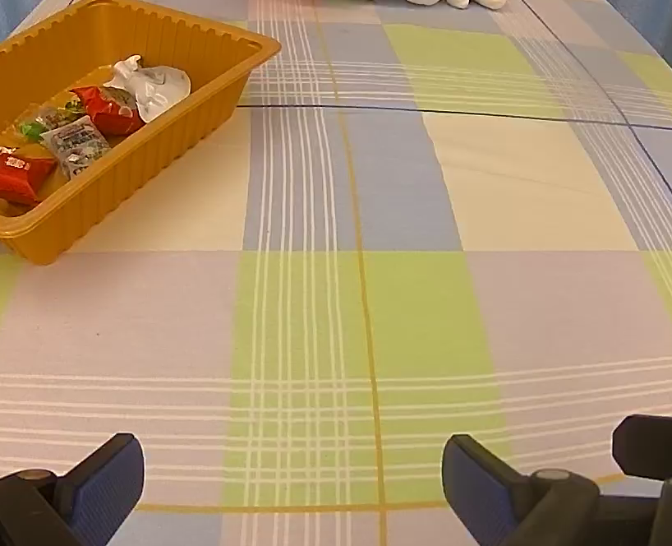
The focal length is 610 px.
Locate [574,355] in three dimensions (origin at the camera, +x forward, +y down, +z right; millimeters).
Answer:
(359, 50, 149)

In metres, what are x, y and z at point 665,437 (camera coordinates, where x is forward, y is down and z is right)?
(0.163, 0.049, 0.101)

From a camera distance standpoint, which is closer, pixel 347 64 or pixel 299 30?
pixel 347 64

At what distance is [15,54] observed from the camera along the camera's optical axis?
449mm

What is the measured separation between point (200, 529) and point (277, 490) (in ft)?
0.14

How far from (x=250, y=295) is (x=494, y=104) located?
0.32 m

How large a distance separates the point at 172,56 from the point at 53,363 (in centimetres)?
30.5

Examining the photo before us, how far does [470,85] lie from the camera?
569mm

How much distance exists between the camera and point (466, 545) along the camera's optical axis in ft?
0.90

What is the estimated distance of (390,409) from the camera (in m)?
0.32

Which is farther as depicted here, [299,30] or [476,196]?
[299,30]

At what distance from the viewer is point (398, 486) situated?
29.3 cm

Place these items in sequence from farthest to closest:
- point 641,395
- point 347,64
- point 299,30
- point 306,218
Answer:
point 299,30, point 347,64, point 306,218, point 641,395

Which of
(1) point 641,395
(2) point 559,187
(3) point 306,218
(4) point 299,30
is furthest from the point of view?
(4) point 299,30

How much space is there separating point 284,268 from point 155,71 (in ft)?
0.69

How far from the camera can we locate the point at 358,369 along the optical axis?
339 millimetres

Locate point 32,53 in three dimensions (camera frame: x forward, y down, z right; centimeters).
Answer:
(46.5, -19.5, -26.1)

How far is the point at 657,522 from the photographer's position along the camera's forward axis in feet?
0.25

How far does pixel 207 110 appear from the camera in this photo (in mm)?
442

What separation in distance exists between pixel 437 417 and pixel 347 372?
5.6cm

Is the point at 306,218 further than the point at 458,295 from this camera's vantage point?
Yes

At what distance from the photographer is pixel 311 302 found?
0.37 metres

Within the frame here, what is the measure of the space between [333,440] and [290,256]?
0.439ft
